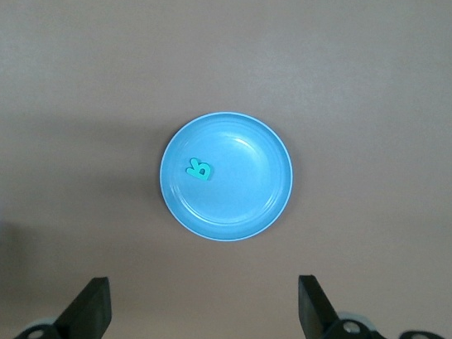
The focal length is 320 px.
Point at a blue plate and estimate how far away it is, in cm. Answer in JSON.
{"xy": [227, 168], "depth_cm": 49.2}
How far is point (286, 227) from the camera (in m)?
0.513
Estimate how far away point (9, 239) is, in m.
0.525
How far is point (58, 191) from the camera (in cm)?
50.9
